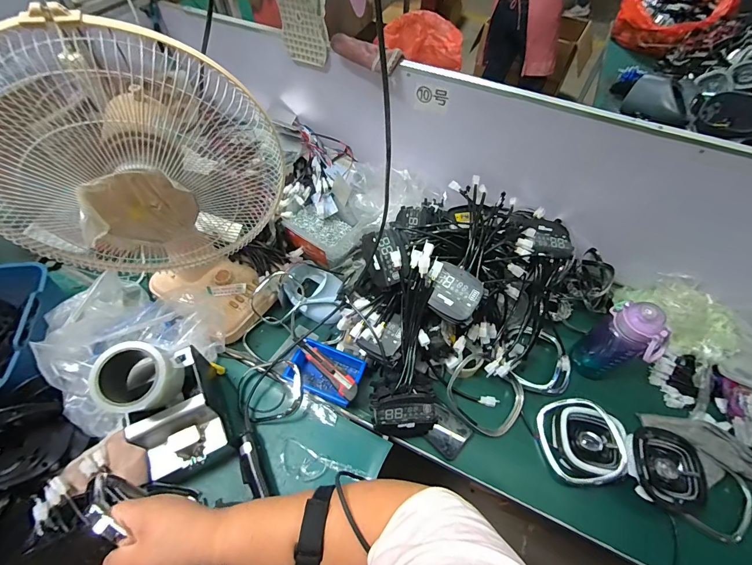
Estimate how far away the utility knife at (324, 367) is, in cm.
71.6
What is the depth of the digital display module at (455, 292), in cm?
66.4
